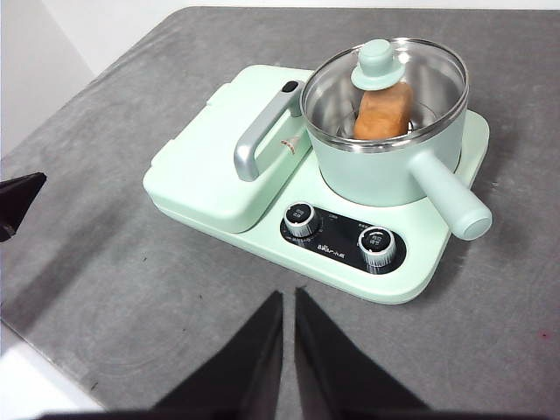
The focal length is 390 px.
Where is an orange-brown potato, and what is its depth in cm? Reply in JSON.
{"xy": [383, 117], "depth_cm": 37.4}
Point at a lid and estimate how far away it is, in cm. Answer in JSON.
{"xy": [372, 66], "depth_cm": 35.3}
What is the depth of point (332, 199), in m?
0.432
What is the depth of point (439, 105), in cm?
39.3
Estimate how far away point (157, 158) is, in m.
0.504
